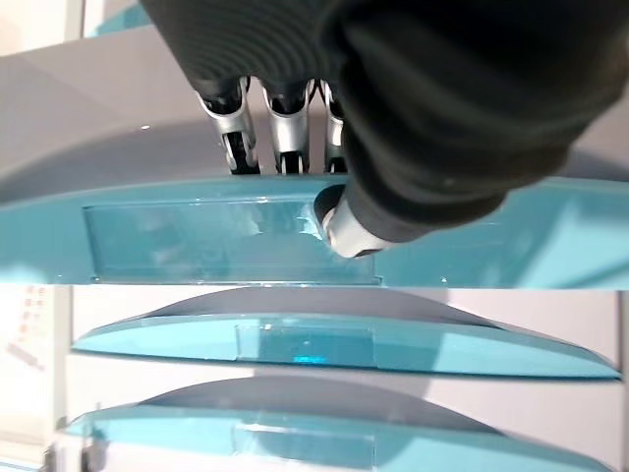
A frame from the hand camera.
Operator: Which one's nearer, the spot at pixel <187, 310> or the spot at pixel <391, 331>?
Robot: The spot at pixel <391, 331>
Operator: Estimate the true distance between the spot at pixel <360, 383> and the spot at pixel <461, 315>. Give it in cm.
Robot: 6.9 cm
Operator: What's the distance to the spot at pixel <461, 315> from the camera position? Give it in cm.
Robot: 17.2 cm
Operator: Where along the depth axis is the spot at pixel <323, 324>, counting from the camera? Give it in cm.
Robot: 17.5 cm
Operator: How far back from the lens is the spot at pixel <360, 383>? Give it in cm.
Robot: 17.3 cm
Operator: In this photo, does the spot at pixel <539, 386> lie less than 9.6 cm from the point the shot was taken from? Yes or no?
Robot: No
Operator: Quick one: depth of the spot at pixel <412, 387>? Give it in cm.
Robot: 16.9 cm
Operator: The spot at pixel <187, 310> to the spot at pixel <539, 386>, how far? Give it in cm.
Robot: 21.1 cm
